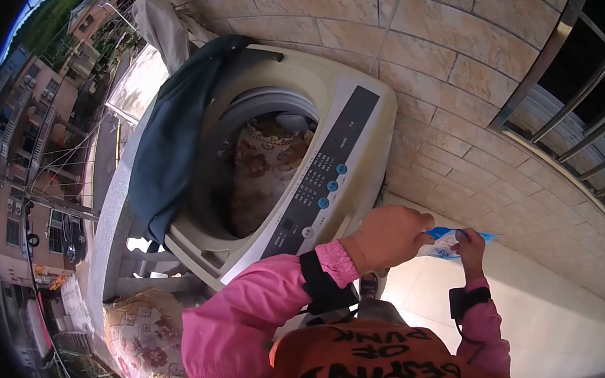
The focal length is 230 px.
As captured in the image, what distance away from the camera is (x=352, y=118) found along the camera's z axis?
1.330ft

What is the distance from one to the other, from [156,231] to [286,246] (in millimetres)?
314

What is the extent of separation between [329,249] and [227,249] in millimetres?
239

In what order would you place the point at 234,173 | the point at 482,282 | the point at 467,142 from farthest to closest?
the point at 234,173
the point at 467,142
the point at 482,282

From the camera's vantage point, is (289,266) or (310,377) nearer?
(310,377)

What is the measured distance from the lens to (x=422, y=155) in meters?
0.733

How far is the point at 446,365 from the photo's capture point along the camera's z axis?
0.180 m

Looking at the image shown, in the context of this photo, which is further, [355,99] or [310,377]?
[355,99]

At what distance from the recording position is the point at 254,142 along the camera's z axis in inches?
29.59

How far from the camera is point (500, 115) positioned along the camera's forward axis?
0.346 meters

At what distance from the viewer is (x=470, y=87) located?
34.1cm

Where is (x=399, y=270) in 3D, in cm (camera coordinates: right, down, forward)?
(53.3, 46.0, 113.0)

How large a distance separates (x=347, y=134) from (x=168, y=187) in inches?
15.61

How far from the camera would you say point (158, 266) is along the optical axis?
1055 mm

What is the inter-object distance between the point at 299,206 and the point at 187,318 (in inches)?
9.81

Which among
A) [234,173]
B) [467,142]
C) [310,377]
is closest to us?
[310,377]

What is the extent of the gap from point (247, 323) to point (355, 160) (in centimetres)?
31.0

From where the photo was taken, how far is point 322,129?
0.408 m

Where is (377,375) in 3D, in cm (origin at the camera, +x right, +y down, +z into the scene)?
(7.8, 20.9, 18.2)

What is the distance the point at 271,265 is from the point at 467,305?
42.7cm

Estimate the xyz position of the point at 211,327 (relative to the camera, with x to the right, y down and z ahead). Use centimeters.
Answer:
(-10.0, 14.5, 19.5)

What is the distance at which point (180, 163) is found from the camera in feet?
1.486

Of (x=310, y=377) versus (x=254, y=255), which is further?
(x=254, y=255)
